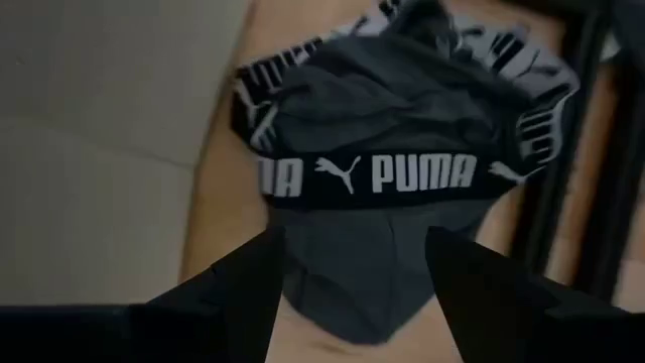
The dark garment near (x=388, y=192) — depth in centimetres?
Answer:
That's 23.9 centimetres.
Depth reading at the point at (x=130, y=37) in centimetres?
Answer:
I'd estimate 25.2 centimetres.
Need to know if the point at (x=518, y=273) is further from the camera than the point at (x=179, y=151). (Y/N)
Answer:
N
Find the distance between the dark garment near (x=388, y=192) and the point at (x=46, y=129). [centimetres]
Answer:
I'd say 26.0 centimetres.
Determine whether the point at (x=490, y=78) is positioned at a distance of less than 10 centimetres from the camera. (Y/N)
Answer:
N
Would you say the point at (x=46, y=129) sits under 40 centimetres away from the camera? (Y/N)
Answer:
Y
